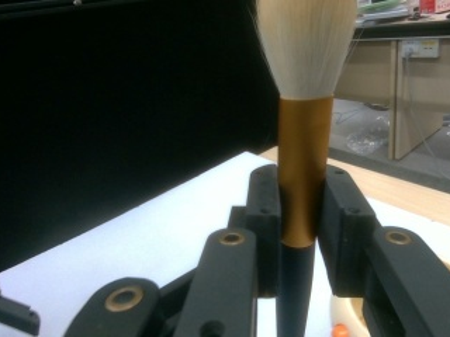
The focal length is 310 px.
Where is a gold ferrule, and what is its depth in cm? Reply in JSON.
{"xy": [304, 115], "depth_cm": 8.4}
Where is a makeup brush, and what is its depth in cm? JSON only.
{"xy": [300, 63], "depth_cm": 7.9}
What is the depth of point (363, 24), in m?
1.638
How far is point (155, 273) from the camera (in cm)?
39.1
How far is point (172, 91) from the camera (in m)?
0.853
